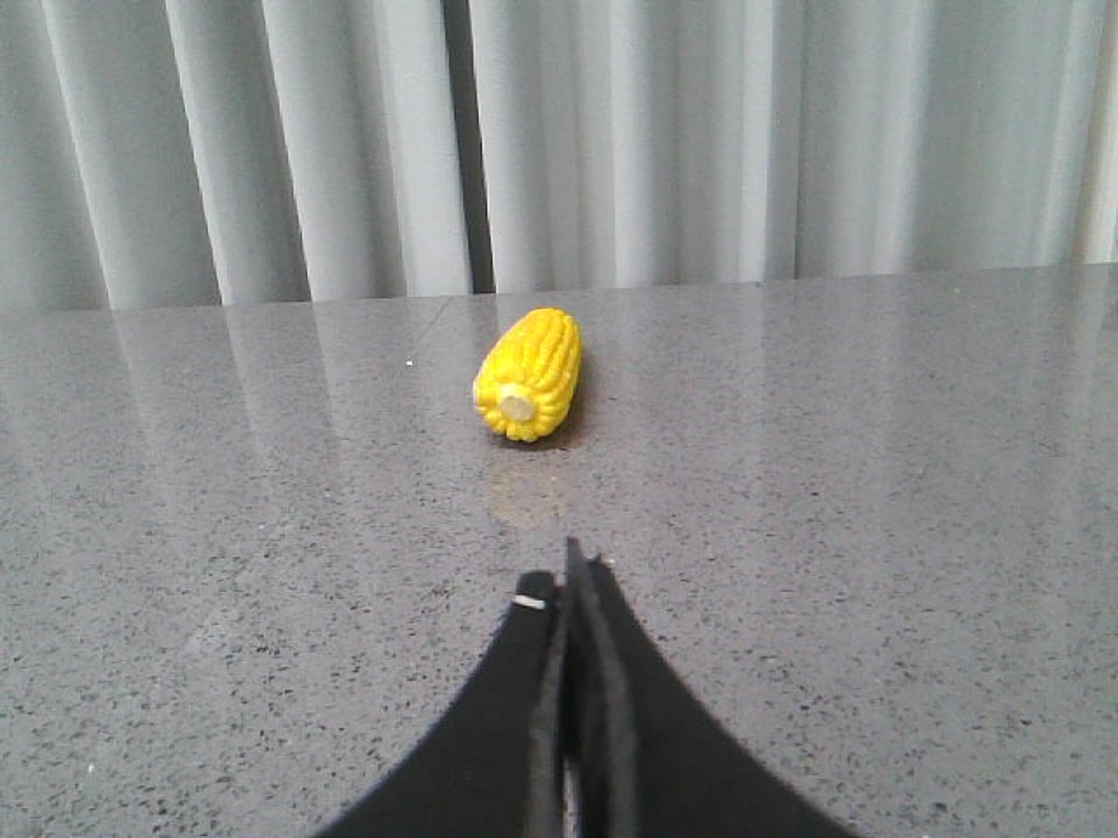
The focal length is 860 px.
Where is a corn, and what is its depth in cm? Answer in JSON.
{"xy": [526, 374], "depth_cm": 43.4}
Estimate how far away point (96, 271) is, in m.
0.816
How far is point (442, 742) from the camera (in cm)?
7.4
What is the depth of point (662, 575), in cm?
32.6
